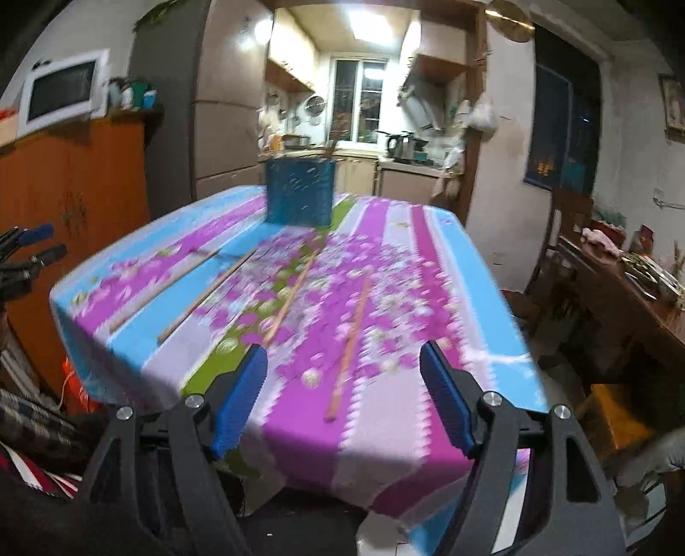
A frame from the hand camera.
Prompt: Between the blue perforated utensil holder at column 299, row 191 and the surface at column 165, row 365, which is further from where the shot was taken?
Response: blue perforated utensil holder at column 299, row 191

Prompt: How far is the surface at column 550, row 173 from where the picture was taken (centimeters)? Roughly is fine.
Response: 131

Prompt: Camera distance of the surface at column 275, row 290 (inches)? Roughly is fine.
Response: 13

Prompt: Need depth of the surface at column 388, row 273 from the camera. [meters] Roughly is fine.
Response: 0.39

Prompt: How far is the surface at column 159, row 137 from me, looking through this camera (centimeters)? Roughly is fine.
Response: 84

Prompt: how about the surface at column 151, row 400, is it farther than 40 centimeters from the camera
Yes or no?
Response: No.

